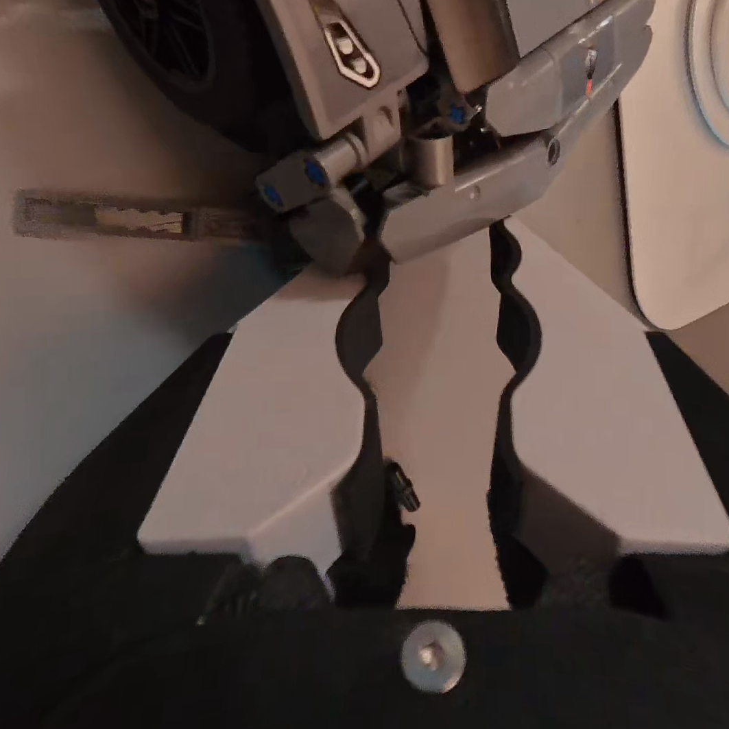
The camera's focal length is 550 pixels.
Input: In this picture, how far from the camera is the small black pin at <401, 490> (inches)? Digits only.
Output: 6.7
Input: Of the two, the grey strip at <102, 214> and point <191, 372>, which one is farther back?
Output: grey strip at <102, 214>
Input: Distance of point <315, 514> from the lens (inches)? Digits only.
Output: 2.9
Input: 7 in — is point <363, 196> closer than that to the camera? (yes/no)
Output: Yes.
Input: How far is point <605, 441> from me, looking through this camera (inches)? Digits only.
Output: 2.9
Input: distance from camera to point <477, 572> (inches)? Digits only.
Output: 7.9
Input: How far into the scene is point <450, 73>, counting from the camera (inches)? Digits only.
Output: 3.2
